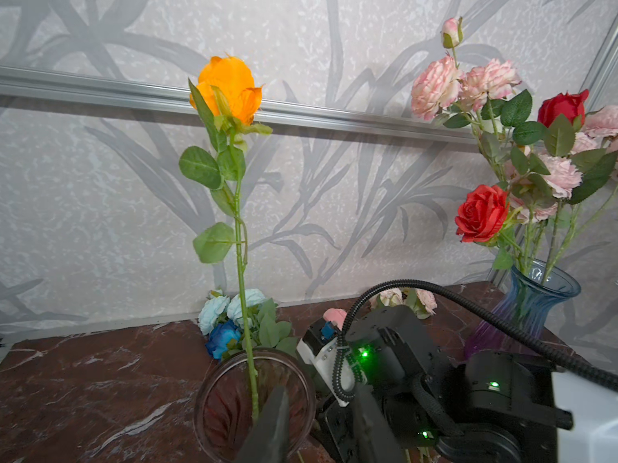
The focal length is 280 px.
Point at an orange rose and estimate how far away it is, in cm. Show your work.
Pixel: (225, 74)
Edges: (198, 78), (261, 96)
Span in pixels = √((261 − 198)² + (96 − 78)²) = 66 px
Physical span ≈ 6.2 cm
Distance from the camera = focal length × physical span ÷ span in pixels = 280 × 6.2 ÷ 66 = 26.3 cm
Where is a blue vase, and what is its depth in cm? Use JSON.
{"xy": [530, 300], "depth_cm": 45.3}
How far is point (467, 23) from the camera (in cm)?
49.7
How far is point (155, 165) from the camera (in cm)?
45.1
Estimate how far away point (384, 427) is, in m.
0.07
